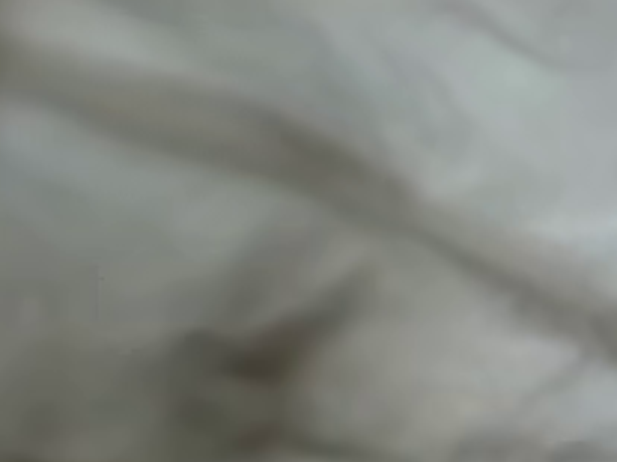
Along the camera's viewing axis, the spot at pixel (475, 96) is 18 centimetres out.
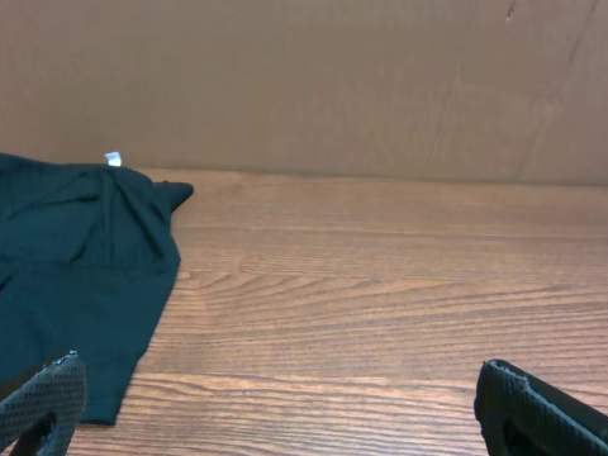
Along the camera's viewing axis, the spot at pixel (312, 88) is 55 centimetres out.
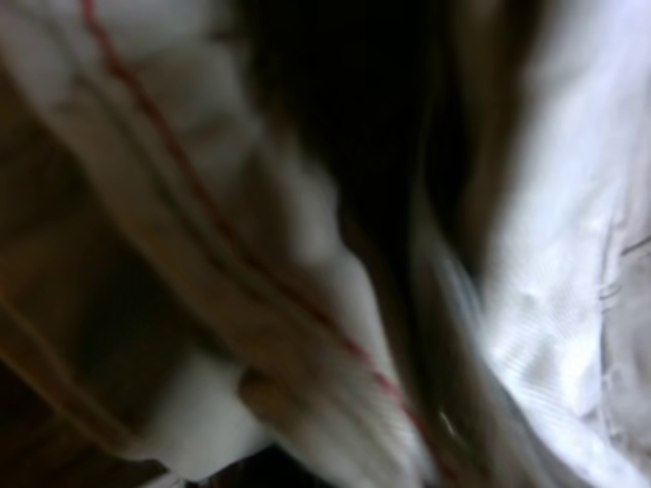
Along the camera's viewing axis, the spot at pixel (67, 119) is 8 centimetres out.
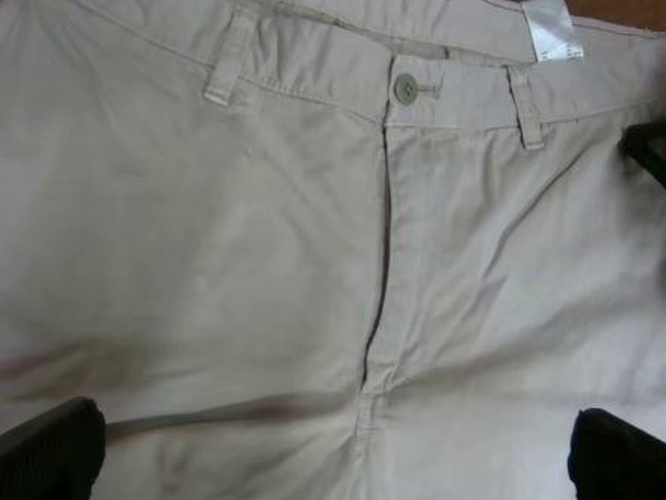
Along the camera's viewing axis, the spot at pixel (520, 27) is 31 centimetres out.
